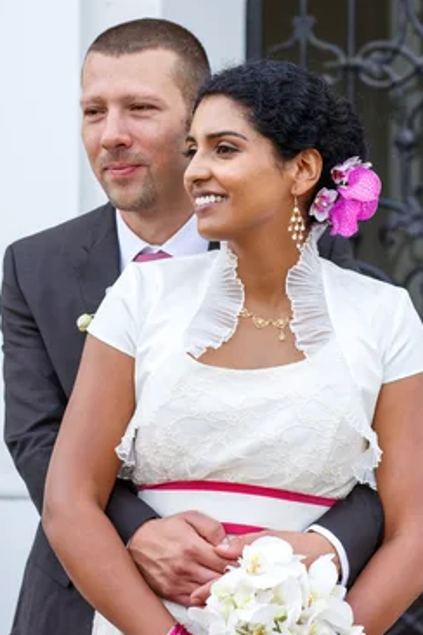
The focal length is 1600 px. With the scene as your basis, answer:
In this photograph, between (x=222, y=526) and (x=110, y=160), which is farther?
(x=110, y=160)

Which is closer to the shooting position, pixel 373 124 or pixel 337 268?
pixel 337 268

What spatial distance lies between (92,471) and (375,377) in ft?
1.57

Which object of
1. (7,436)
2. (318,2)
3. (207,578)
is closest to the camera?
(207,578)

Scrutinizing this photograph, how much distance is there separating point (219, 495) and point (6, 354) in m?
0.68

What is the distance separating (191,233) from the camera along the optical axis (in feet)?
10.2

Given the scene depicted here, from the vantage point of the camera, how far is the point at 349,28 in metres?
5.07

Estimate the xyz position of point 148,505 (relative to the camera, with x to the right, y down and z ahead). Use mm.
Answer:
(-104, 309, 2638)

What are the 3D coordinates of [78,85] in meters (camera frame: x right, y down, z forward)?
(-0.37, -0.65, 4.45)

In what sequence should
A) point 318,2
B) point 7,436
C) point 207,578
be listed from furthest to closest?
point 318,2 → point 7,436 → point 207,578

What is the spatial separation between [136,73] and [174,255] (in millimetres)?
367

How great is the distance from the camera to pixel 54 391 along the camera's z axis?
9.83ft

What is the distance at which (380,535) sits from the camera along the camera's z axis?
8.68 feet

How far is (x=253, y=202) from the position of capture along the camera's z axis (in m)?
2.53

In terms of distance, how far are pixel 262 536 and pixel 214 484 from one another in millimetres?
181

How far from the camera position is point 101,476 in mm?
2583

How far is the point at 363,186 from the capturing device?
2.60 meters

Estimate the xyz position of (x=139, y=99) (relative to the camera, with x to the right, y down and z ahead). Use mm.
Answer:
(-140, -424, 3095)

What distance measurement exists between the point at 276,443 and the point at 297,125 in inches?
19.9

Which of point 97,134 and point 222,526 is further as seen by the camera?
point 97,134

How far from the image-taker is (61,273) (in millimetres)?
3095

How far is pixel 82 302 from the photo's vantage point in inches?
121

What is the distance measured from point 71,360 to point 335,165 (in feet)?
2.22
